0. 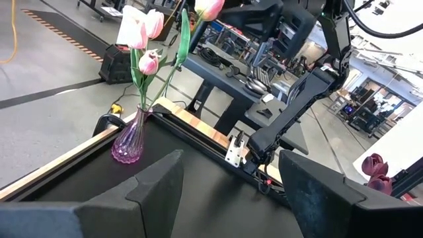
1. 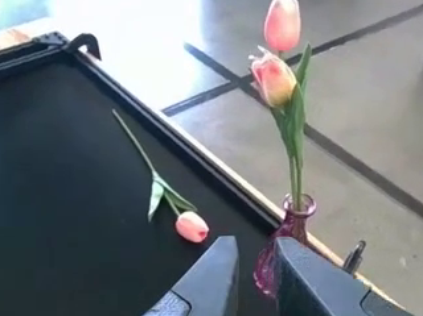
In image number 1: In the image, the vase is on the right.
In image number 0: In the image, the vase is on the left.
